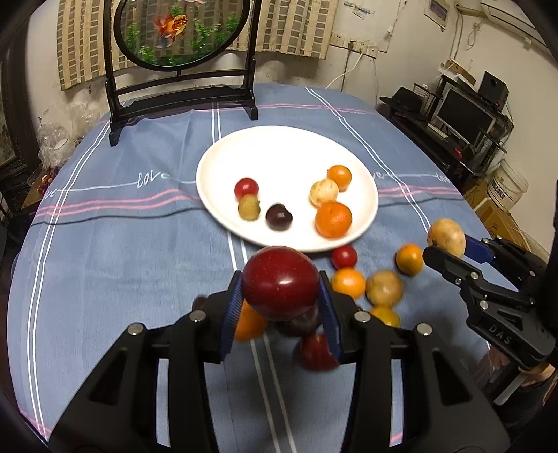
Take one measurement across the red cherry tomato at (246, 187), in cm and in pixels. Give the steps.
True size ≈ 3.0 cm
Edge pixels: (234, 191), (257, 184)
Size in pixels = √((257 − 234)² + (191 − 184)²) = 24 px
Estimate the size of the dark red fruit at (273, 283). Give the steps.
True size ≈ 3.8 cm
Edge pixels: (241, 283), (318, 283)
Size in pixels = 318 − 241 = 77 px
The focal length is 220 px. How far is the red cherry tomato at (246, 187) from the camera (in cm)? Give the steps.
Distance = focal length × true size / size in pixels = 220 × 3.0 / 24 = 27.5 cm
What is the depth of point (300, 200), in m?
0.29
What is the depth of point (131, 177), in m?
0.28
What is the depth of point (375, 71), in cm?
103.0
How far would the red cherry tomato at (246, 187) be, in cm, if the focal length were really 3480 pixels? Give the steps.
Distance = focal length × true size / size in pixels = 3480 × 3.0 / 24 = 435.0 cm
